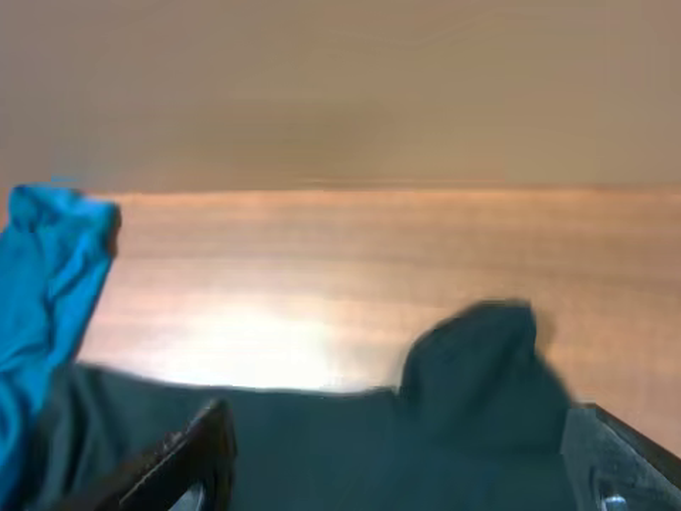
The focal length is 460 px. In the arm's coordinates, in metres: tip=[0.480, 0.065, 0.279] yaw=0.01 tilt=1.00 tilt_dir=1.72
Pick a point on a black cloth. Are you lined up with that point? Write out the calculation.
Black cloth: pixel (473, 405)
Going straight down, the gripper lands at: (497, 506)
Offset right in the image ~ -0.011 m
Offset up in the image ~ 0.070 m
Image right, in the arm's axes = (cos(yaw), sin(yaw)) = (cos(0.01), sin(0.01)) = (1.000, 0.010)
Image up, in the arm's axes = (-sin(yaw), cos(yaw)) = (-0.010, 1.000)
Move = offset right * image right + offset up * image up = -0.011 * (1.000, 0.010) + 0.070 * (-0.010, 1.000) = (-0.012, 0.070) m
Goal = tip + move = (0.480, 0.065) + (-0.012, 0.070) = (0.468, 0.135) m
Length of the move = sqrt((-0.012)**2 + 0.070**2) = 0.071 m
Lined up (within 0.02 m)? 0.071 >= 0.02, so no
